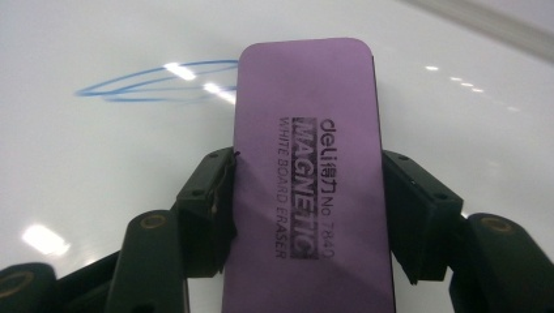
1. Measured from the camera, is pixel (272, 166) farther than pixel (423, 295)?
Nope.
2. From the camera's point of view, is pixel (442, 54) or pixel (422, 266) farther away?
Pixel (442, 54).
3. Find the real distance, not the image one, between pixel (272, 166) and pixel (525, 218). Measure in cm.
Approx. 12.0 cm.
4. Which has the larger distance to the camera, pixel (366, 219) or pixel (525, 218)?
Pixel (525, 218).
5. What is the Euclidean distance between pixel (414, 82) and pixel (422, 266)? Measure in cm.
Approx. 9.9 cm.
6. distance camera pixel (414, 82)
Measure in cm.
Approx. 13.9 cm.
